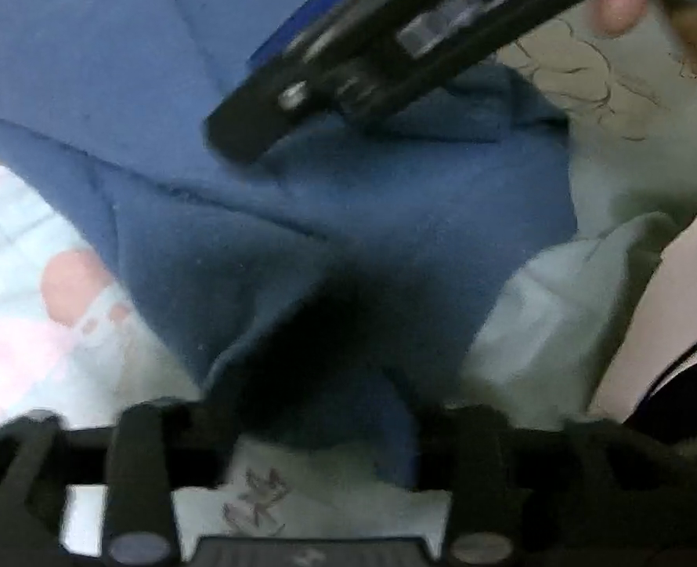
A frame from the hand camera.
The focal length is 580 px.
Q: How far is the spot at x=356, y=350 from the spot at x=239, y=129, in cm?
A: I get 8 centimetres.
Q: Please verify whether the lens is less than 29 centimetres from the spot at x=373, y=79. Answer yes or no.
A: Yes.
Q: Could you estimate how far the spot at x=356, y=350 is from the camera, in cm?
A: It's about 19 centimetres away.
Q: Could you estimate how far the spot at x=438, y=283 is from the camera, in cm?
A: Looks like 21 centimetres.
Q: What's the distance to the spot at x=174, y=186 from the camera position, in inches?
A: Roughly 8 inches from the viewpoint.
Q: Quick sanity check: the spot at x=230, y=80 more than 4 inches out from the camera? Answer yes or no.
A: Yes.
